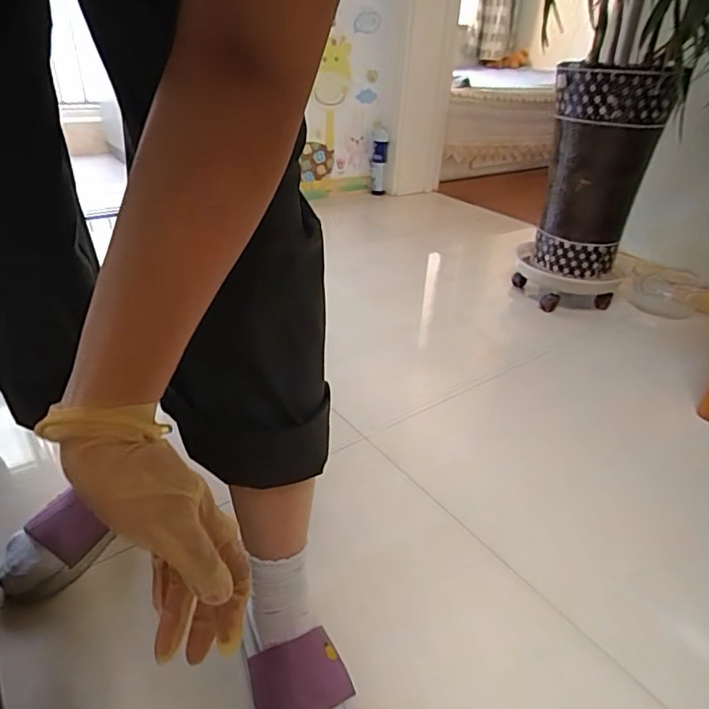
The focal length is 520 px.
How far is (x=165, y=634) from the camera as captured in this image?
1.037 ft

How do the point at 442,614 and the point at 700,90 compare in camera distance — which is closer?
the point at 442,614

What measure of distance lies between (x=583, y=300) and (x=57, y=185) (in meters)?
1.427

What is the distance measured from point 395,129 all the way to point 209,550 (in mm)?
2299

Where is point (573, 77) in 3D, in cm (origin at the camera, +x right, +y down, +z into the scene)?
(51.5, -65.1, 122.2)

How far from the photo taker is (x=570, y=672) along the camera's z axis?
58.1 centimetres

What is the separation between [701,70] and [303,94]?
52.78 inches

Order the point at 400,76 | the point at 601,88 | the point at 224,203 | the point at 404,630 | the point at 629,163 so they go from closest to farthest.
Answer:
the point at 224,203, the point at 404,630, the point at 601,88, the point at 629,163, the point at 400,76

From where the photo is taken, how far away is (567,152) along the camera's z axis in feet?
4.340

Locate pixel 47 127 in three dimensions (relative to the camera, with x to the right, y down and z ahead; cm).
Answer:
(-27.6, -20.4, 46.4)

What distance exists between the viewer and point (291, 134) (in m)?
0.315

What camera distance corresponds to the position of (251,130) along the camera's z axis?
0.969ft

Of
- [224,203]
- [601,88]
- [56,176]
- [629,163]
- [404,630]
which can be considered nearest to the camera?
[224,203]

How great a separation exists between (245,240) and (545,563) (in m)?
1.923

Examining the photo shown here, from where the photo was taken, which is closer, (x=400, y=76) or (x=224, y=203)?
(x=224, y=203)

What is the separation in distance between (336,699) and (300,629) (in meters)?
0.075

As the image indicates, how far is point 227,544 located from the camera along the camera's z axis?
0.296 m

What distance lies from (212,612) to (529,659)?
17.72 inches

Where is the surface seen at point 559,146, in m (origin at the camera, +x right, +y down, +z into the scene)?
(0.530, -0.536, 1.340)

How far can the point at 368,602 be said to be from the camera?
73.9 centimetres

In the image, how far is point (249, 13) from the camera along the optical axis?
277 mm

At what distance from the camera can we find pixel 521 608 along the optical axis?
0.662 metres

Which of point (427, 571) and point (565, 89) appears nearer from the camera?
point (427, 571)
